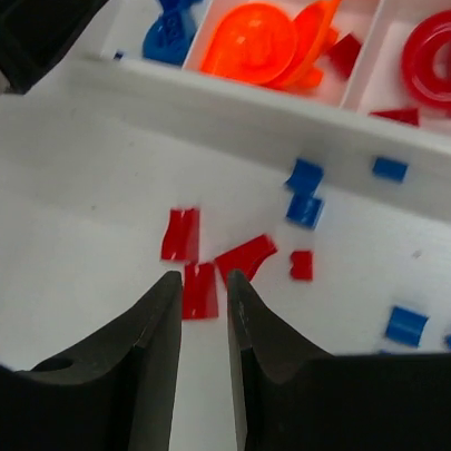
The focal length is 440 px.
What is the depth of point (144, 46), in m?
0.281
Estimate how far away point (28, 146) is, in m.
0.320
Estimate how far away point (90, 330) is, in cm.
27.7
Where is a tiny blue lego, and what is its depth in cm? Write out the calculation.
Pixel: (386, 168)
Opposite edges: (373, 164), (405, 173)
Span in pixels = √((405 − 373)² + (173 − 164)²) = 33 px
Actual span ≈ 1.6 cm
Depth = focal length × actual span / span in pixels = 440 × 1.6 / 33 = 21.3 cm
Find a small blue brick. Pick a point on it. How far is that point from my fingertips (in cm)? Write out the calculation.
Where the fingertips would meet: at (203, 279), depth ≈ 14.9 cm
Small blue brick: at (307, 175), depth ≈ 23.9 cm
Forward = object depth − fingertip depth = 23.9 − 14.9 = 9.0 cm
Right of the fingertips ≈ 5.3 cm
Down from the fingertips ≈ -4.5 cm
Straight-line distance = √(forward² + right² + down²) = √(9.0² + 5.3² + (-4.5)²) = 11.4 cm
